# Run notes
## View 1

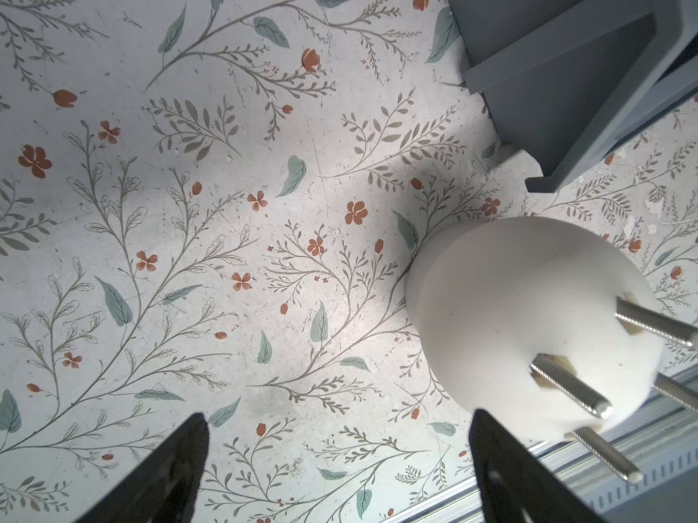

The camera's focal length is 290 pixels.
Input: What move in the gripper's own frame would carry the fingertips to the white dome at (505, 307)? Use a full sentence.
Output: For the jaws to reach the white dome at (505, 307), they need to travel 7.9 centimeters right, 0.9 centimeters up and 4.9 centimeters forward.
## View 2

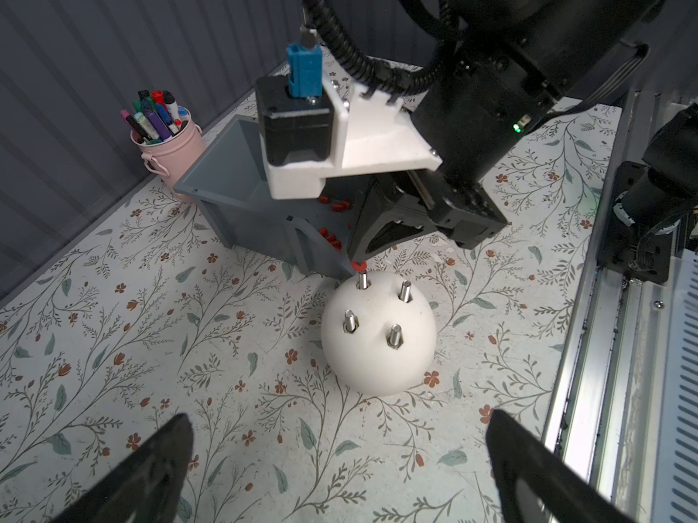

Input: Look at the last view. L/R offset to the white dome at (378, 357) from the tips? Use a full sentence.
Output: The side offset from the fingertips to the white dome at (378, 357) works out to 3.8 centimeters right.
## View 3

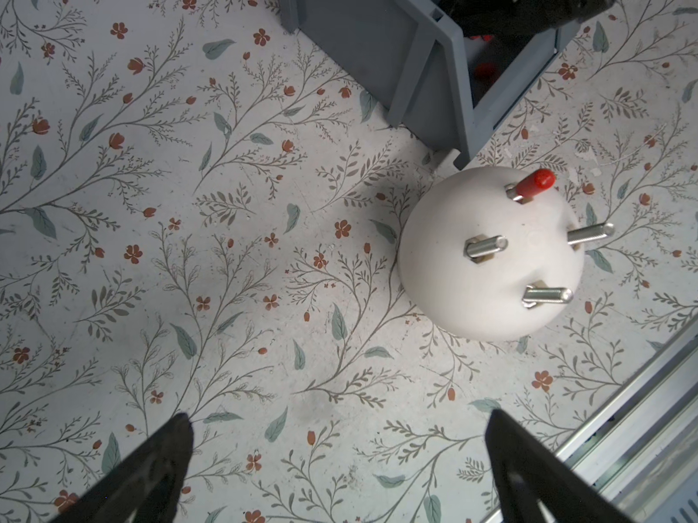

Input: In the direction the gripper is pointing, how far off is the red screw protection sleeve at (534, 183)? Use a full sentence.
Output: The gripper's remaining advance to be level with the red screw protection sleeve at (534, 183) is 9.2 centimeters.
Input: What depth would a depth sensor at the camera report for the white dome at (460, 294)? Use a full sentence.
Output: The distance from the camera to the white dome at (460, 294) is 18.1 centimeters.
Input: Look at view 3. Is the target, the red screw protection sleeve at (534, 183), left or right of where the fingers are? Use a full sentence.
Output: In the photo, the red screw protection sleeve at (534, 183) is found to the right of the gripper.
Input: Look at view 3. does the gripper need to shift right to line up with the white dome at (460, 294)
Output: yes
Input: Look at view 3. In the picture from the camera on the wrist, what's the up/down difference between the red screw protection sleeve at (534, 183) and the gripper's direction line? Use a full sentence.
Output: In the wrist view, the vertical jog that puts the tool tip in line with the red screw protection sleeve at (534, 183) is 5.3 centimeters up.
